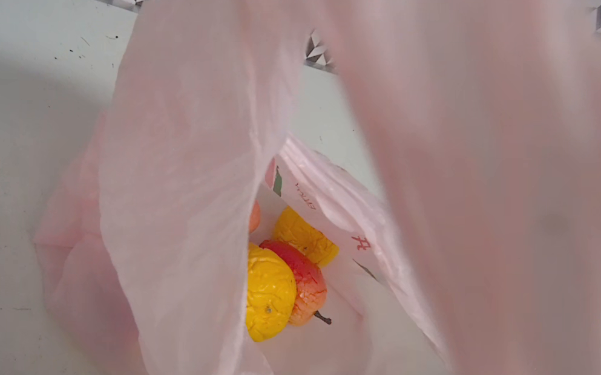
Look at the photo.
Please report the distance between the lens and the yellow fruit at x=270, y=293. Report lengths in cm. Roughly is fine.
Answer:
around 29 centimeters
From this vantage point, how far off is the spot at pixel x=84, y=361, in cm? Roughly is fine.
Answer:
around 23 centimeters
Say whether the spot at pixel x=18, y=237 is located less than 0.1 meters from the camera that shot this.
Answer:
no
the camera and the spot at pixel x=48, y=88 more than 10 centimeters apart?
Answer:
yes
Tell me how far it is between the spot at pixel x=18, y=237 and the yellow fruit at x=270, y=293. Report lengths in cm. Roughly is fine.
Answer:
around 17 centimeters
